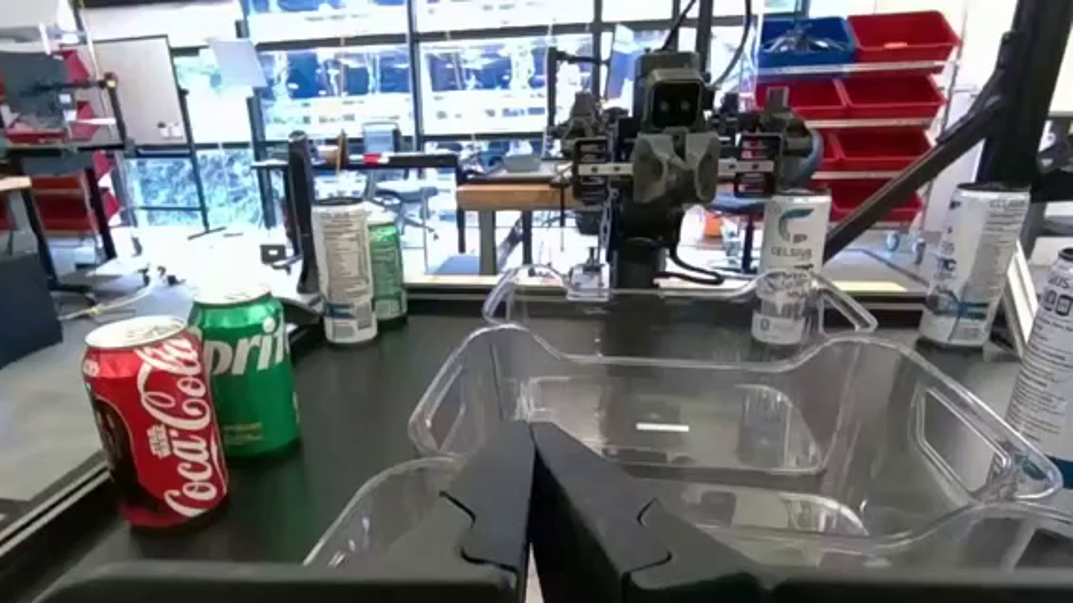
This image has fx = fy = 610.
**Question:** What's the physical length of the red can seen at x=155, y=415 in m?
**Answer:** 0.12 m

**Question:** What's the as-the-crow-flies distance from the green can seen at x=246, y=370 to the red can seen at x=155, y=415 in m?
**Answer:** 0.08 m

